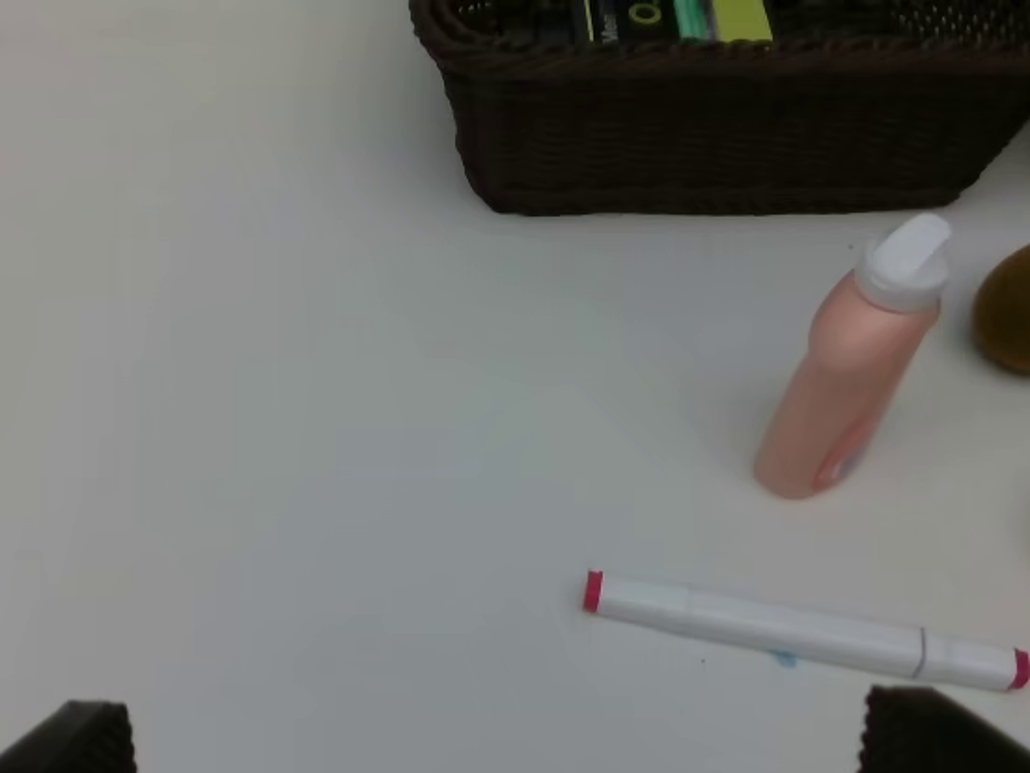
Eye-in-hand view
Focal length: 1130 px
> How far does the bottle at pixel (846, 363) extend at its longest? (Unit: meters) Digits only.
0.124
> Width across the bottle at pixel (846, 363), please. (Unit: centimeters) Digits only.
3.8
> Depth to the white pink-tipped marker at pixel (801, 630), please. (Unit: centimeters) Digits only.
41.6
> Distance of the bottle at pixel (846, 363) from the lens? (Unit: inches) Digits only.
15.2
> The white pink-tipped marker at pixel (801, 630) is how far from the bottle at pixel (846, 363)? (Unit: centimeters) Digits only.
10.0
